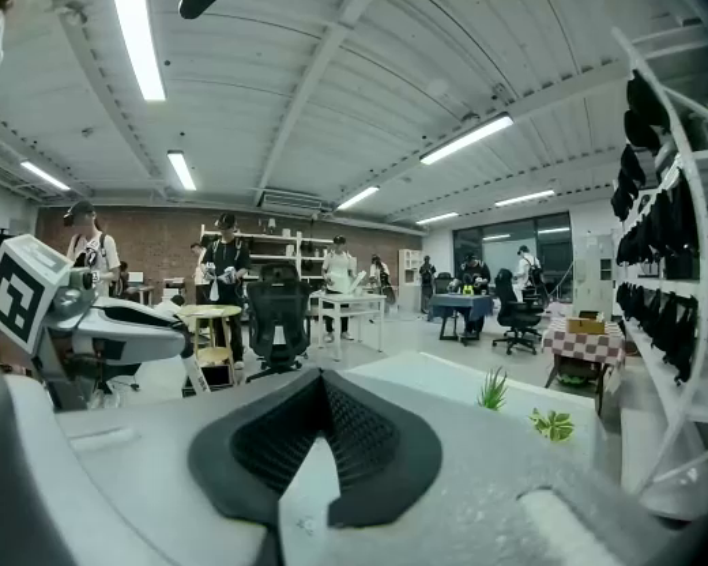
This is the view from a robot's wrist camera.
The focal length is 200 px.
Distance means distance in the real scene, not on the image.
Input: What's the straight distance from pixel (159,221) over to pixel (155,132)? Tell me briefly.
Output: I get 2.15 meters.
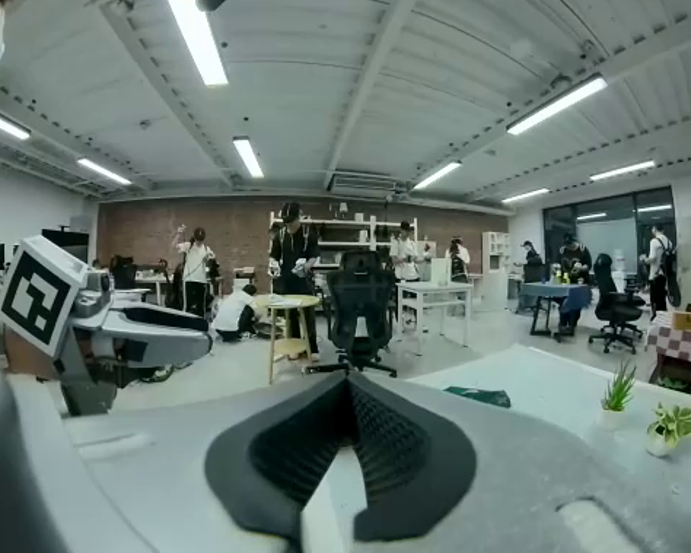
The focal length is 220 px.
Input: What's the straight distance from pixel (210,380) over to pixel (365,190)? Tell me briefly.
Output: I get 3.96 meters.
